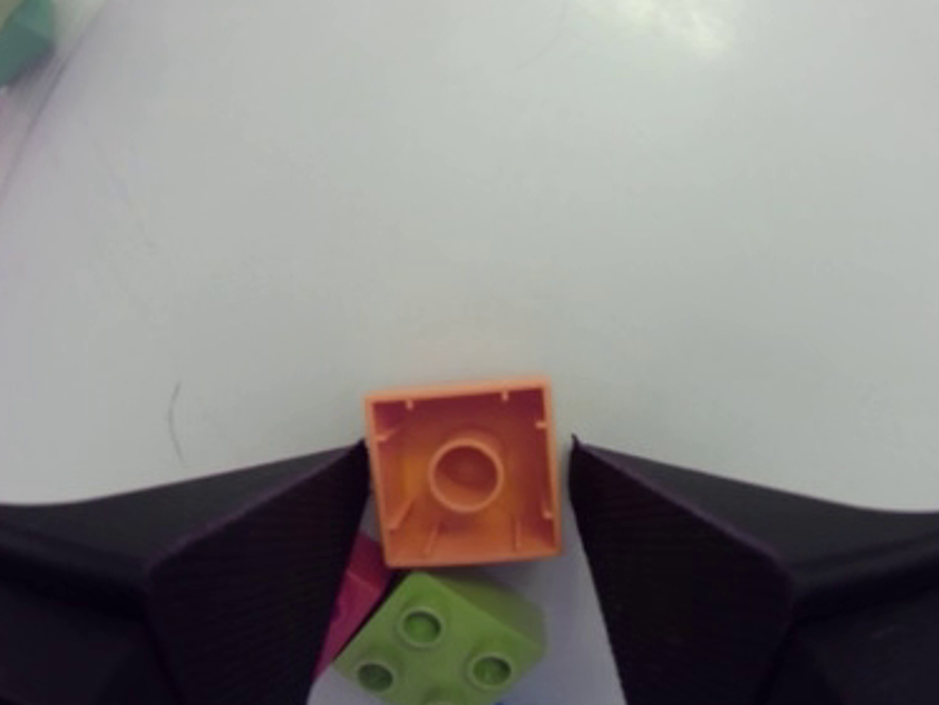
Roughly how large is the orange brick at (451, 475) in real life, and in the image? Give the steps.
Physical size ~ 3.1 cm
Edges: (374, 482), (554, 467)
Size in pixels = sqrt((554 - 374)**2 + (482 - 467)**2) = 181 px
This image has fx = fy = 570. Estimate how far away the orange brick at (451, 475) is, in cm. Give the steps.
Depth = focal length * physical size / size in pixels = 570 * 3.1 / 181 = 9.8 cm
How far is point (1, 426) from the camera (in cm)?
12.6
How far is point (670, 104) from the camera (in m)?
0.12
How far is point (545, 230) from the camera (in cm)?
11.6
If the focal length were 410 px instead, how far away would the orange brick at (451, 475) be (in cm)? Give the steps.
Depth = focal length * physical size / size in pixels = 410 * 3.1 / 181 = 7.0 cm
